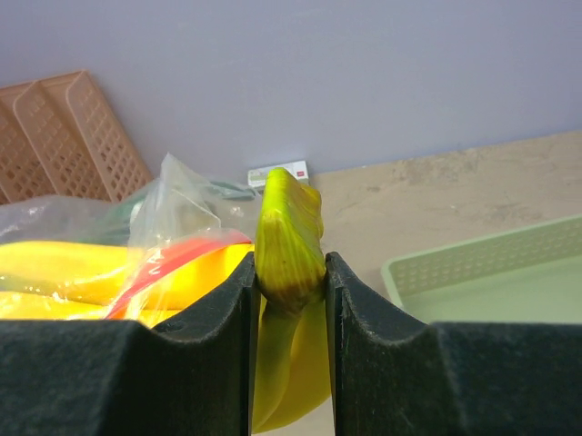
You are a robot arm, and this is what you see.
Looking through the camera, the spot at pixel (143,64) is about 21.7 inches away.
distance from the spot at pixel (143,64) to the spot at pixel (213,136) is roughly 6.2 inches
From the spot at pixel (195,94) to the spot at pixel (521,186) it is 22.1 inches.
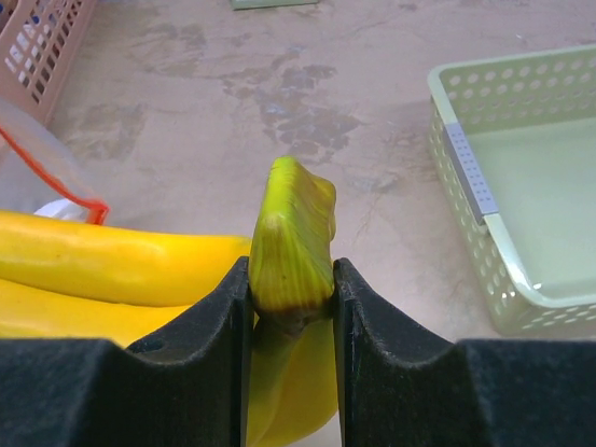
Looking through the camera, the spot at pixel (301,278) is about 4.5 inches away.
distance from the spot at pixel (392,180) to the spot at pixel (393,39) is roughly 8.2 inches
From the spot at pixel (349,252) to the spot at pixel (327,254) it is 9.0 inches.
